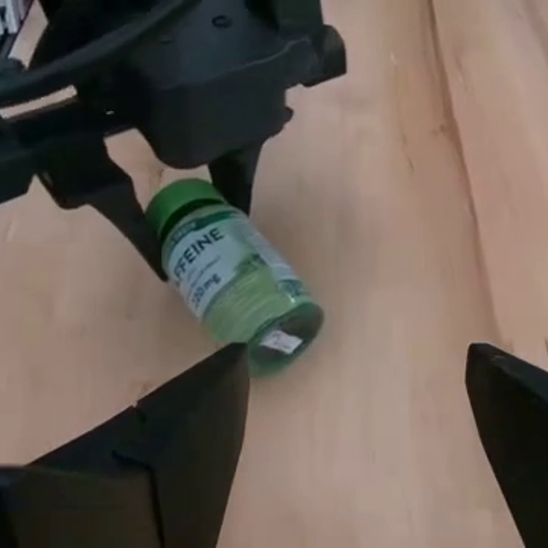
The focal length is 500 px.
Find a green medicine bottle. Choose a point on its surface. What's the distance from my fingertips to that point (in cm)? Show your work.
Where the fingertips would meet: at (365, 361), depth ≈ 10.9 cm
Green medicine bottle: at (235, 280), depth ≈ 21.0 cm
Ahead = object depth − fingertip depth = 21.0 − 10.9 = 10.1 cm
Right of the fingertips ≈ -4.5 cm
Down from the fingertips ≈ -1.7 cm
Straight-line distance = √(ahead² + right² + down²) = √(10.1² + (-4.5)² + (-1.7)²) = 11.2 cm
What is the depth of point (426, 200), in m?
0.279
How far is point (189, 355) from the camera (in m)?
0.246
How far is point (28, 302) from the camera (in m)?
0.271
